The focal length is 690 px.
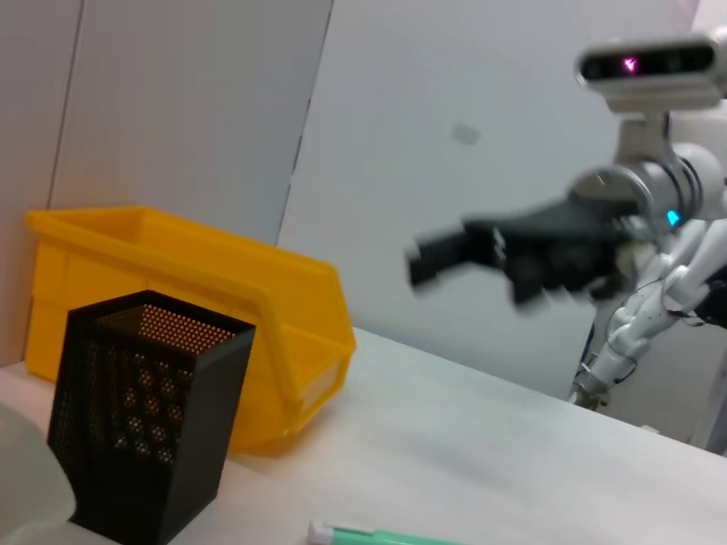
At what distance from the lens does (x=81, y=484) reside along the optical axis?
352 millimetres

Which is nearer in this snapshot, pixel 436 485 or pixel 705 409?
pixel 436 485

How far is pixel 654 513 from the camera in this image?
0.550 metres

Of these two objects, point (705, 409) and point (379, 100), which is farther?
point (705, 409)

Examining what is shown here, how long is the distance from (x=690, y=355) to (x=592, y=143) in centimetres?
206.1

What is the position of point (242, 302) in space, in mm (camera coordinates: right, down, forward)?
(-72, 17, 439)

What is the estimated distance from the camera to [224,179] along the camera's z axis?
2.374 feet

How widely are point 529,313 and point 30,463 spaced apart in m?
0.620

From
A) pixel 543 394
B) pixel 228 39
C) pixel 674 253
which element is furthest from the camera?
pixel 674 253

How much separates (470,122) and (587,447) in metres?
0.386

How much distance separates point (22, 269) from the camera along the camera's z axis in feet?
1.636

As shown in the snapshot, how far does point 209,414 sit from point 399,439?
0.237 meters

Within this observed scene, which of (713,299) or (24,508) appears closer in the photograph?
(24,508)

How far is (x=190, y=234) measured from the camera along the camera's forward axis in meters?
0.582

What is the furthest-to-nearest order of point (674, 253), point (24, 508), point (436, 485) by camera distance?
point (674, 253) → point (436, 485) → point (24, 508)

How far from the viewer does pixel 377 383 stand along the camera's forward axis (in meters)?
0.677

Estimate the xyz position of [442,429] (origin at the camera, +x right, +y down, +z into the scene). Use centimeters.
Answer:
(7.6, 13.4, 60.5)

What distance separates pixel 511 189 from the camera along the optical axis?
0.811 meters

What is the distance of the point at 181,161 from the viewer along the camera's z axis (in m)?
0.643

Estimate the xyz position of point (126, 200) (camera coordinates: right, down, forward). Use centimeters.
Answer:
(-19.2, -6.4, 58.4)

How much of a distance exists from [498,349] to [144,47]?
1.702ft

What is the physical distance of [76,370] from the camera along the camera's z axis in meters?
0.342

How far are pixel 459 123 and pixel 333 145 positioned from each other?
0.512 feet
